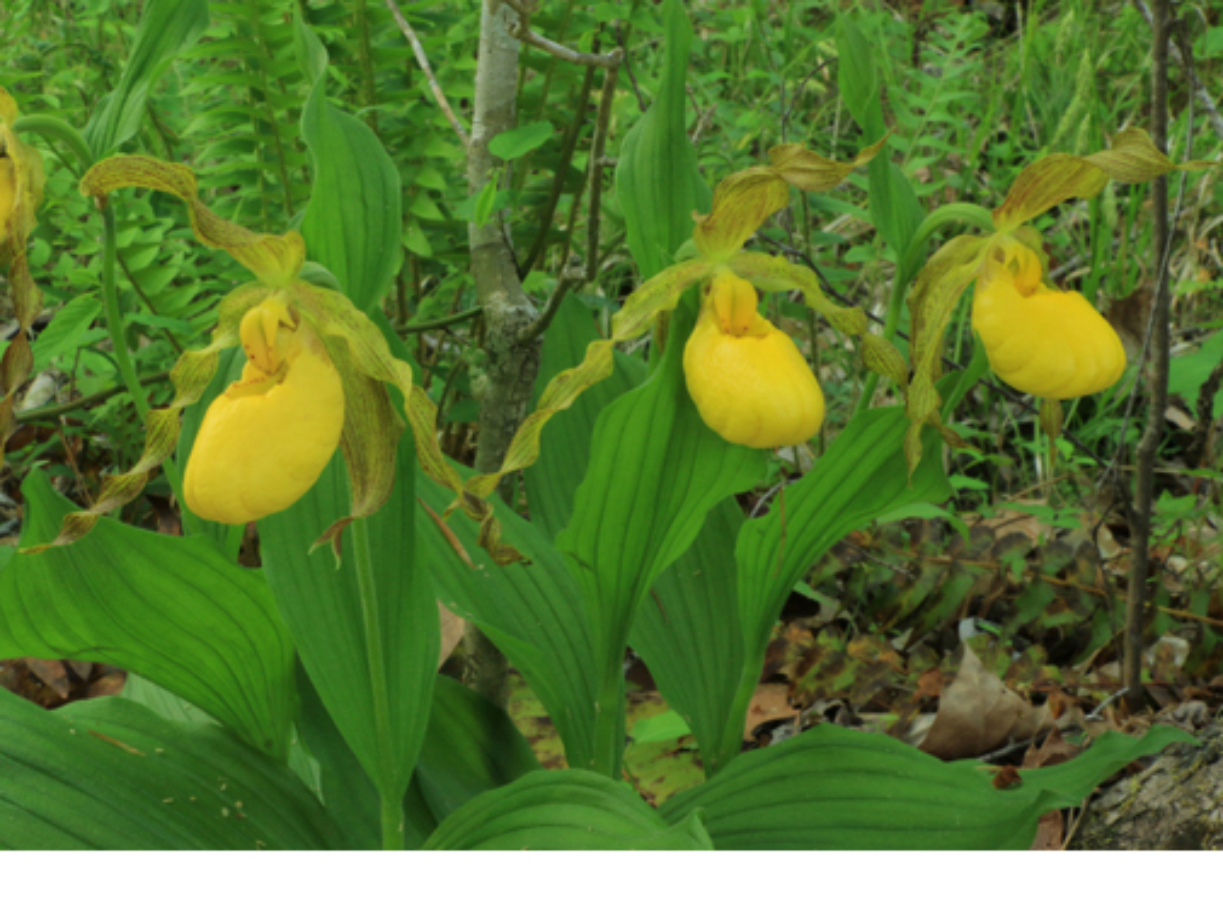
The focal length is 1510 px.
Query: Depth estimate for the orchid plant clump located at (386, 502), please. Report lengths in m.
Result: It's about 0.433 m away.
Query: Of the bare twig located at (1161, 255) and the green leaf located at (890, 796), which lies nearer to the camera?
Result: the green leaf
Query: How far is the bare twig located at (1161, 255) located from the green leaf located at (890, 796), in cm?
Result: It's about 21.9 cm.
